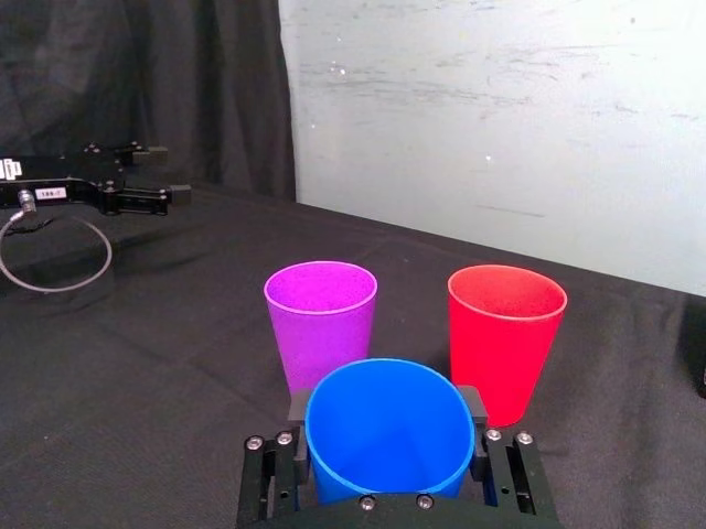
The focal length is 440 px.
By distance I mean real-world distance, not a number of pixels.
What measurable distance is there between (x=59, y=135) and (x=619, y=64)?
0.886 meters

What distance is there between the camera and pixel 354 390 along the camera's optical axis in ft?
0.586

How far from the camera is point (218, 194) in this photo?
2.351 ft

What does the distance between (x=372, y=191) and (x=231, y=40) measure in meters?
0.411

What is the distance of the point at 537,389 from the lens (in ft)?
0.943

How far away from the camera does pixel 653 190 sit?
63.6 cm

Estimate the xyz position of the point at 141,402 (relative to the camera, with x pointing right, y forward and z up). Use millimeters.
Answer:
(-138, 275, -84)

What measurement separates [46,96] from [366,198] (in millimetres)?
594

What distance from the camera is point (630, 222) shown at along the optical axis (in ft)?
2.193

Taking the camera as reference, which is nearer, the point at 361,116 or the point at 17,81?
the point at 17,81

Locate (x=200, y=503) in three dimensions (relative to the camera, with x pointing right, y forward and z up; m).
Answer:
(-0.077, 0.212, -0.114)

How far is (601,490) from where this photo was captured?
218 millimetres

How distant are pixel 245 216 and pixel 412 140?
38.6 centimetres

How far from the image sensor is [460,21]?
710mm

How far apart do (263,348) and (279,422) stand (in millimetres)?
79

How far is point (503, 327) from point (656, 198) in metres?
0.578

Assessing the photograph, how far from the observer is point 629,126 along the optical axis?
2.055 feet

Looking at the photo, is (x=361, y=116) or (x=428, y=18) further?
(x=361, y=116)

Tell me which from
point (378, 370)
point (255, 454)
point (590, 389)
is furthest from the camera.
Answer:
point (590, 389)

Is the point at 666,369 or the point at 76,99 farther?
the point at 76,99

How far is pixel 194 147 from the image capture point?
89.0cm

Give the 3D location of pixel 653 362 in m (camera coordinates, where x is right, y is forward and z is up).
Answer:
(0.215, 0.313, -0.066)

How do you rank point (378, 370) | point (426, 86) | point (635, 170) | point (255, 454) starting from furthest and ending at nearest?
1. point (426, 86)
2. point (635, 170)
3. point (378, 370)
4. point (255, 454)
